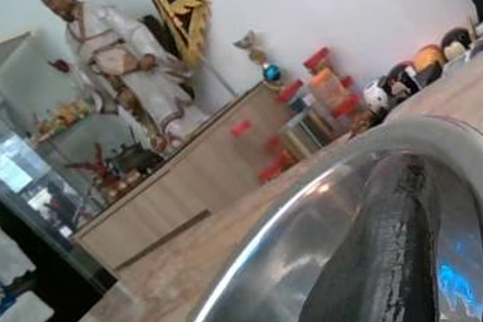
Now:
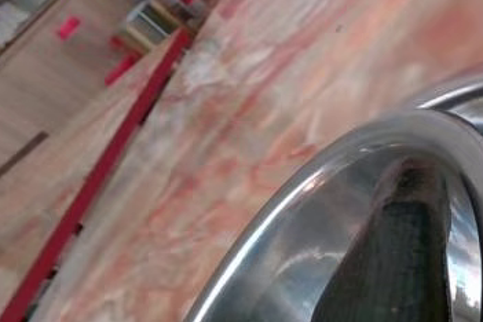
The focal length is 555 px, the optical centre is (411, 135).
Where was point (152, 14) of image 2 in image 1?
[309, 124]
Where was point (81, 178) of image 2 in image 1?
hidden
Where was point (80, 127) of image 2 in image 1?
[260, 203]
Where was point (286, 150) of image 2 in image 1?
out of view
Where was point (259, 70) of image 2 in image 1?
hidden
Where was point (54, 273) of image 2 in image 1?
hidden
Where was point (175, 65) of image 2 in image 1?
hidden
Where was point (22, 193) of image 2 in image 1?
[208, 250]
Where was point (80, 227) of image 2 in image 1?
hidden
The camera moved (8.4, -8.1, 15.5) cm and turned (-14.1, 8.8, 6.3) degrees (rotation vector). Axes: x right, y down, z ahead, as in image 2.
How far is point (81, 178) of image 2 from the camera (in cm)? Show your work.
Same point in image 1: hidden, so can't triangulate
Depth by eye ~ 71.3 cm
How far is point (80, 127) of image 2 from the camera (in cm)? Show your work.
Same point in image 1: (260, 203)
Lens distortion: small
With the camera's turn undone = (260, 203) rotated by (14.1, -8.8, -6.3) degrees = (166, 88)
Disparity in x = 166 - 80 = 86 px
Pixels from centre = 166 - 411 = -245 px
Depth = (focal length * move right - pixels from centre * move ahead) / disparity = (555 * 8.4 - (-245) * 15.5) / 86 = (4662 - (-3797.5)) / 86 = 8459.5 / 86 = 98.4 cm
